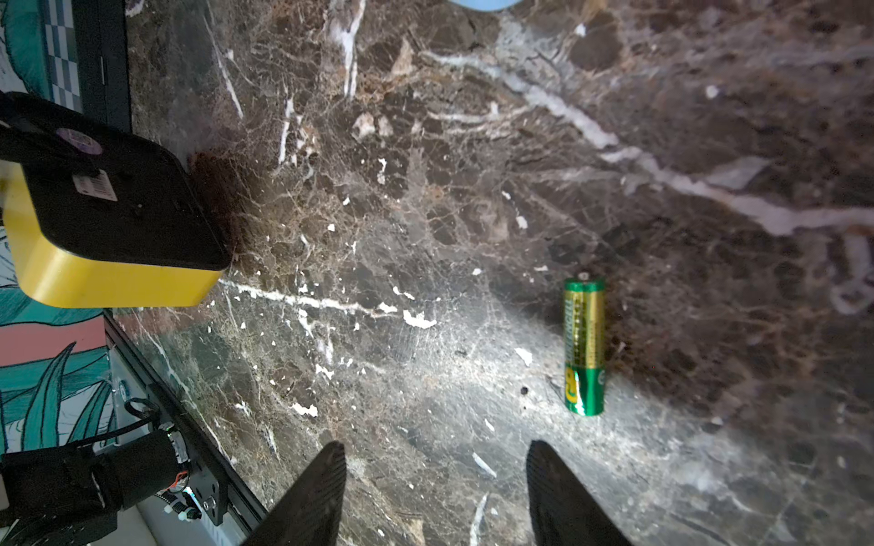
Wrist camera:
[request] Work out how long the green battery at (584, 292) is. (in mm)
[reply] 47 millimetres
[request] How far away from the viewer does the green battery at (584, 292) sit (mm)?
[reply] 108 millimetres
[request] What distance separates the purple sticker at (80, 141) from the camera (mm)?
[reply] 205 millimetres
